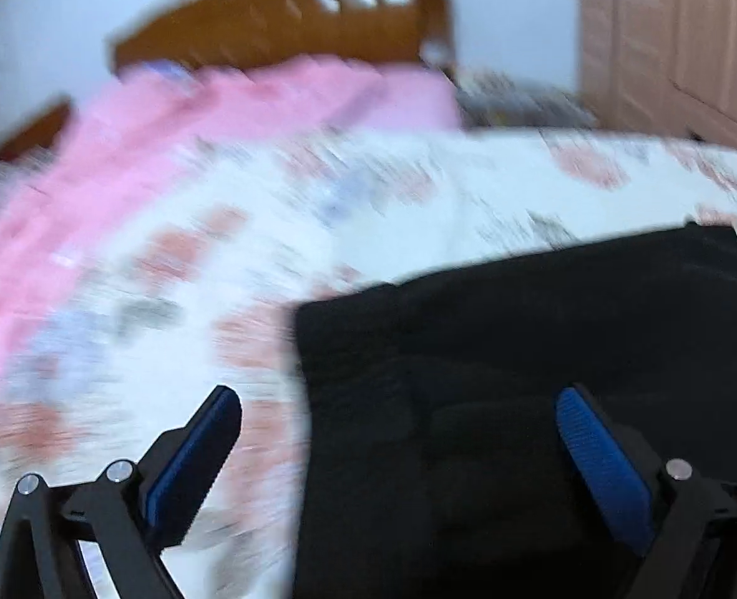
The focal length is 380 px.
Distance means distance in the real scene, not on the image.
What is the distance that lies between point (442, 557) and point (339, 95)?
114.3 cm

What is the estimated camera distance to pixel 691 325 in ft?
0.442

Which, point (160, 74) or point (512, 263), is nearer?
point (512, 263)

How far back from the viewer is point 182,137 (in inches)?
34.11

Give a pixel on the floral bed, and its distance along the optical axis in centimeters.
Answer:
(465,184), 35.5 centimeters

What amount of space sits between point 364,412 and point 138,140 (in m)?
1.144

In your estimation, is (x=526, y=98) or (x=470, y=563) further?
(x=526, y=98)

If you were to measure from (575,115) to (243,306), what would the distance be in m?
1.444

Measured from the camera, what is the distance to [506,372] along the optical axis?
134 millimetres

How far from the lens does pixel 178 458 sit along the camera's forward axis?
0.074 metres

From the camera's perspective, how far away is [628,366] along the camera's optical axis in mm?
132

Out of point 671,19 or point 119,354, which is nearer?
point 119,354

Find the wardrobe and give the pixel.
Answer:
(714,28)

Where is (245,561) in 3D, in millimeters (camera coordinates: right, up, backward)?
(-63, -128, -150)

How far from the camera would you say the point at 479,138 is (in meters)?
0.435

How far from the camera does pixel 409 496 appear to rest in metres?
0.109

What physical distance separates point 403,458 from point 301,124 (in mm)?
866

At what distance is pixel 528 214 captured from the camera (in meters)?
0.306

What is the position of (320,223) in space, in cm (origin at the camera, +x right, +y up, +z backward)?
(-4.5, 7.1, -35.3)
